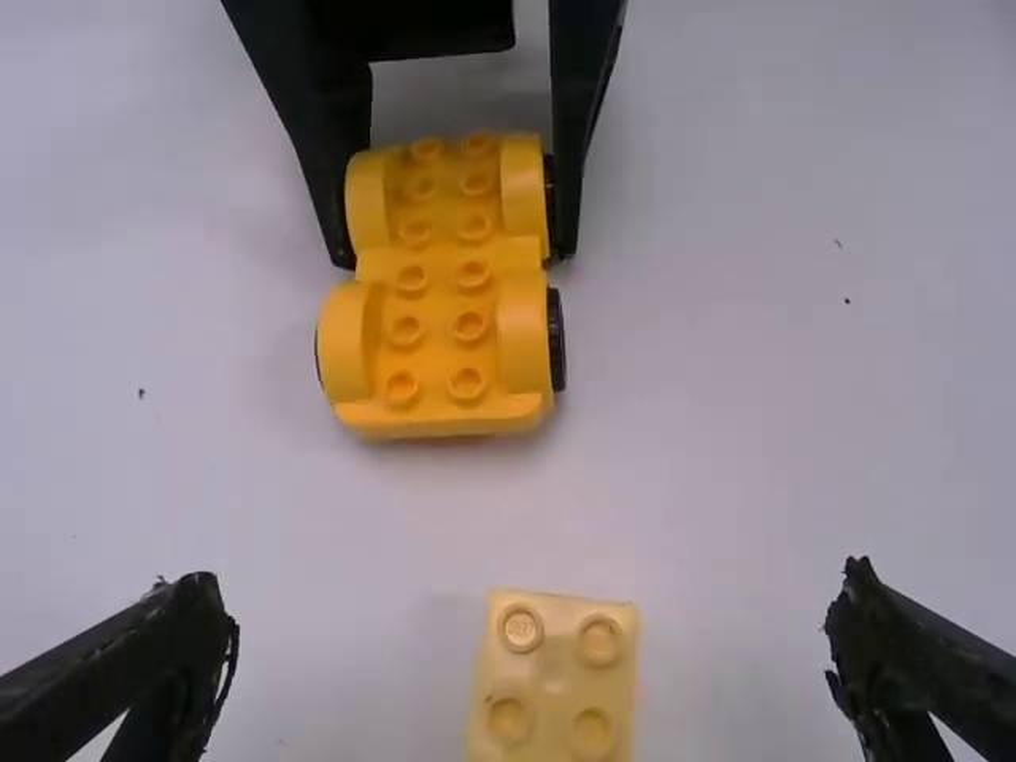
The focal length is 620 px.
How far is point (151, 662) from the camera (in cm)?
7.7
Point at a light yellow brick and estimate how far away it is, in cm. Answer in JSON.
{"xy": [556, 675], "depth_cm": 12.5}
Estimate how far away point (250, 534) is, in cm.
16.0
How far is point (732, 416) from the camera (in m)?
0.166
